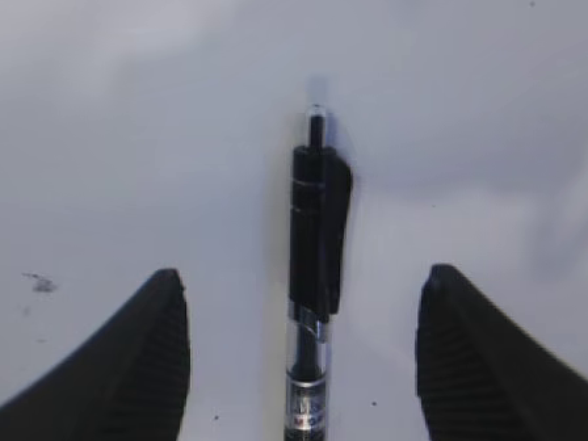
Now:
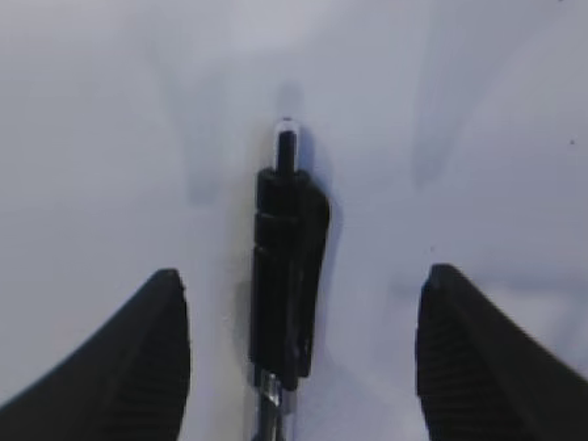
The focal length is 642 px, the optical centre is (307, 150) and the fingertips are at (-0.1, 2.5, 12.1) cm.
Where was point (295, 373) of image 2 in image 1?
[327, 310]
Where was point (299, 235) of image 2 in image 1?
[326, 198]
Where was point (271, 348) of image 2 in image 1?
[306, 289]
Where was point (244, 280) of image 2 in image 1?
[284, 234]
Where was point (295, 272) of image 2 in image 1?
[325, 227]
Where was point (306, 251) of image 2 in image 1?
[332, 210]
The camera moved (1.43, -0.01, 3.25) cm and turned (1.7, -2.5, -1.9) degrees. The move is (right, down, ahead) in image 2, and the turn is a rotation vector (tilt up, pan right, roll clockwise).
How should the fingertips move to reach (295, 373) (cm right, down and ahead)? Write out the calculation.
In image 1: (327, 310)
Lens distortion: small
Without the rotation = (327, 310) rotated by (-1.7, 2.5, 1.9) degrees = (350, 332)
Shift in x = 350 − 295 = 55 px
Pixels from centre = 350 − 307 = 43 px
Depth = (focal length × move right − pixels from centre × move ahead) / shift = (642 × 1.43 − 43 × 3.25) / 55 = (918.06 − 139.75) / 55 = 778.31 / 55 = 14.2 cm
Right of the camera = (x − centre x) × depth / focal length = (295 − 307) × 14.2 / 642 = -0.3 cm
Down from the camera = (y − centre y) × depth / focal length = (373 − 150) × 14.2 / 642 = 4.9 cm
From the fingertips = (right, down, depth) − fingertips = (-0.3, 4.9, 14.2) − (-0.1, 2.5, 12.1) = (-0.2, 2.4, 2.1) cm
If I closed now, would that point be between the fingertips? no
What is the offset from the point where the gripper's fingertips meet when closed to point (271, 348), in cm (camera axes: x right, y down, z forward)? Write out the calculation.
In image 1: (306, 289)
Lens distortion: small
Without the rotation = (306, 289) rotated by (-1.7, 2.5, 1.9) degrees = (329, 310)
Shift in x = 329 − 271 = 58 px
Pixels from centre = 329 − 307 = 22 px
Depth = (focal length × move right − pixels from centre × move ahead) / shift = (642 × 1.43 − 22 × 3.25) / 58 = (918.06 − 71.5) / 58 = 846.56 / 58 = 14.6 cm
Right of the camera = (x − centre x) × depth / focal length = (271 − 307) × 14.6 / 642 = -0.8 cm
Down from the camera = (y − centre y) × depth / focal length = (348 − 150) × 14.6 / 642 = 4.5 cm
From the fingertips = (right, down, depth) − fingertips = (-0.8, 4.5, 14.6) − (-0.1, 2.5, 12.1) = (-0.7, 2.0, 2.5) cm
If I closed now, would that point be between the fingertips? no
